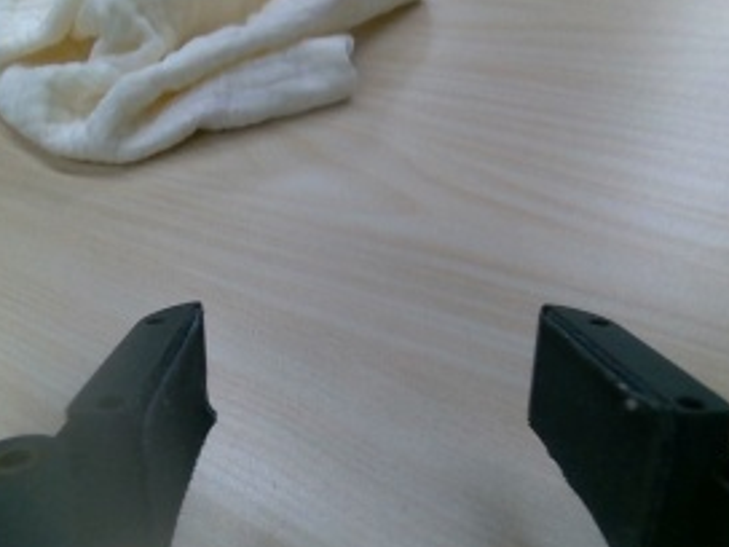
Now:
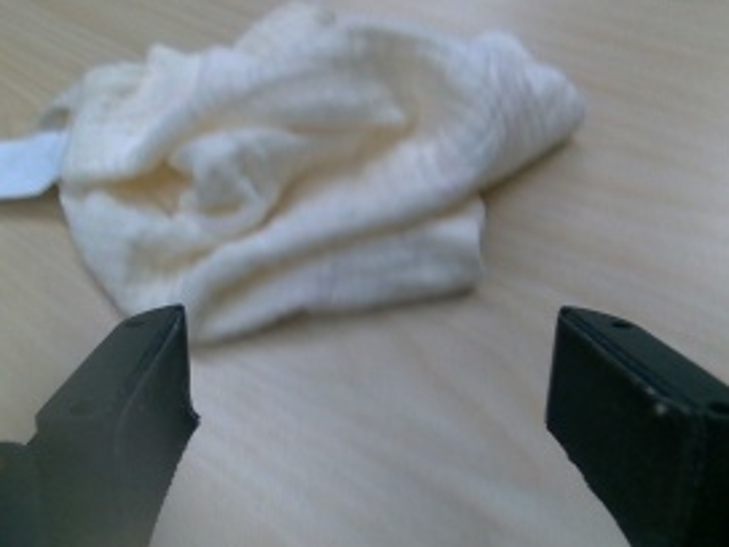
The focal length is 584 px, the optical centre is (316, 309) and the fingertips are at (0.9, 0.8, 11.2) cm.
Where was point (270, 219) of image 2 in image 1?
[169, 53]
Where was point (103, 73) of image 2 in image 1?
out of view
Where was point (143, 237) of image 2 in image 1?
[57, 76]
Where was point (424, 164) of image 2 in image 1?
out of view
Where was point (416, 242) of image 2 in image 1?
[296, 57]
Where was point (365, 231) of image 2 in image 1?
[251, 47]
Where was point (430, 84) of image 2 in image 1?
out of view
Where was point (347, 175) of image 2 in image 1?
[233, 24]
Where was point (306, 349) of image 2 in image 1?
[216, 158]
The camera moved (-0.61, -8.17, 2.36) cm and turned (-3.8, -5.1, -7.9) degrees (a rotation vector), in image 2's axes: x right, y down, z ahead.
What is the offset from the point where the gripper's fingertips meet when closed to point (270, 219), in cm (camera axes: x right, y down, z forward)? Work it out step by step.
In image 1: (169, 53)
Lens distortion: small
With the camera's turn undone = (169, 53) rotated by (3.8, 5.1, 7.9) degrees = (259, -5)
Parallax in y = -5 - 219 = -224 px
Pixels from centre = -5 - 309 = -314 px
Depth = (focal length * move down - pixels from centre * move ahead) / parallax = (584 * (-8.17) - (-314) * 2.36) / (-224) = (-4771.28 - (-741.04)) / (-224) = -4030.24 / (-224) = 18.0 cm
Right of the camera = (x - centre x) * depth / focal length = (270 - 316) * 18.0 / 584 = -1.4 cm
Down from the camera = (y - centre y) * depth / focal length = (219 - 309) * 18.0 / 584 = -2.8 cm
Offset = (right, down, depth) - fingertips = (-1.4, -2.8, 18.0) - (0.9, 0.8, 11.2) = (-2.3, -3.6, 6.8) cm
If I closed now, would that point be between the fingertips? no
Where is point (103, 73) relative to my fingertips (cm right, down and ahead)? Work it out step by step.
In image 1: out of view, so can't triangulate
Depth by eye ≈ 21.2 cm
Right of the camera = (x - centre x) * depth / focal length = (103 - 316) * 21.2 / 584 = -7.7 cm
Down from the camera = (y - centre y) * depth / focal length = (73 - 309) * 21.2 / 584 = -8.6 cm
Offset = (right, down, depth) - fingertips = (-7.7, -8.6, 21.2) - (0.9, 0.8, 11.2) = (-8.6, -9.4, 10.0) cm
If I closed now, would that point be between the fingertips? no
